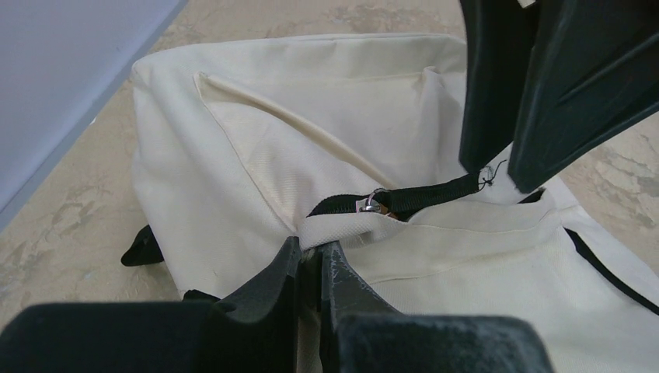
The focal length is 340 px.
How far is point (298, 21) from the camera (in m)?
0.506
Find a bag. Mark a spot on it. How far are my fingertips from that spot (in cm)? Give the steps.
Where the fingertips would meet: at (316, 246), depth: about 14.8 cm
Bag: at (252, 157), depth: about 18.4 cm
Forward = object depth - fingertip depth = 18.4 - 14.8 = 3.6 cm
Right of the fingertips: about -3.7 cm
Down from the fingertips: about -4.3 cm
Distance = sqrt(forward^2 + right^2 + down^2) = sqrt(3.6^2 + (-3.7)^2 + (-4.3)^2) = 6.7 cm
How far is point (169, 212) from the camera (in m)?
0.204
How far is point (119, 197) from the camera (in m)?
0.335
